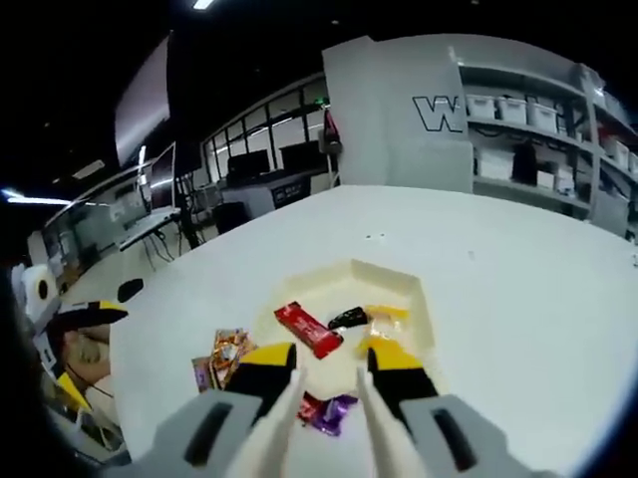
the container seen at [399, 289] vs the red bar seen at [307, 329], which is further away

The container

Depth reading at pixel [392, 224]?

Approximately 54.1cm

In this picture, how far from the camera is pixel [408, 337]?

Approximately 20.9cm

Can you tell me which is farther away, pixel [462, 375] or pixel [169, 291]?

Pixel [169, 291]

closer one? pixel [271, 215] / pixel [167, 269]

Pixel [167, 269]

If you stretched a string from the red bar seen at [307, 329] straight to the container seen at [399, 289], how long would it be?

Approximately 13.8cm

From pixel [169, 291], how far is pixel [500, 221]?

Approximately 91.2cm

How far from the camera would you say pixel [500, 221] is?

Approximately 47.6cm

